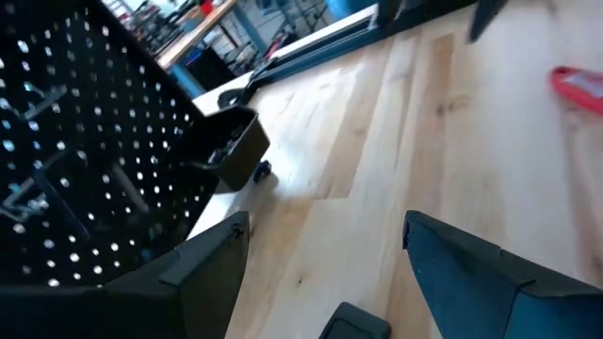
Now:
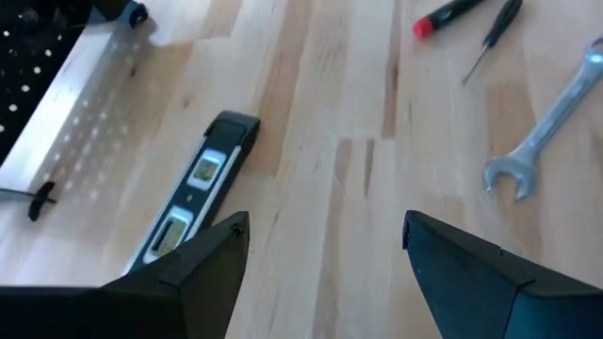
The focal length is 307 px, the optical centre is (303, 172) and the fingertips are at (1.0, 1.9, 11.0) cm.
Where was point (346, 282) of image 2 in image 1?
out of view
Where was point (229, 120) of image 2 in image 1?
[351, 321]
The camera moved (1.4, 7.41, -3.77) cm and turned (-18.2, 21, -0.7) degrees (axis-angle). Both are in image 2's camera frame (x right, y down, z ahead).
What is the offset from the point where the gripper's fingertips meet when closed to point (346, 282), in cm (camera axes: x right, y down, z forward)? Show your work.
Match in image 1: out of view, so can't triangulate
Depth ≈ 19.2 cm
Right of the camera = (x - centre x) · depth / focal length = (346 - 303) · 19.2 / 307 = 2.7 cm
Down from the camera = (y - centre y) · depth / focal length = (282 - 172) · 19.2 / 307 = 6.9 cm
From the fingertips = (right, down, depth) - fingertips = (2.7, 6.9, 19.2) - (1.0, 1.9, 11.0) = (1.7, 5.0, 8.2) cm
If I closed now, would that point be between the fingertips? no
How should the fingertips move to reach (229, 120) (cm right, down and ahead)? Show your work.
Match in image 1: (351, 321)
Lens distortion: small
Corrected for the turn = (351, 321) rotated by (18.2, -21, 0.7) degrees = (236, 213)
Parallax in y = 213 - 120 = 93 px
Pixels from centre = 213 - 172 = 41 px
Depth = (focal length · move down - pixels from centre · move ahead) / parallax = (307 · 7.41 - 41 · (-3.77)) / 93 = (2274.87 - (-154.57)) / 93 = 2429.44 / 93 = 26.1 cm
Right of the camera = (x - centre x) · depth / focal length = (229 - 303) · 26.1 / 307 = -6.3 cm
Down from the camera = (y - centre y) · depth / focal length = (120 - 172) · 26.1 / 307 = -4.4 cm
From the fingertips = (right, down, depth) - fingertips = (-6.3, -4.4, 26.1) - (1.0, 1.9, 11.0) = (-7.3, -6.3, 15.1) cm
If I closed now, would that point be between the fingertips? no
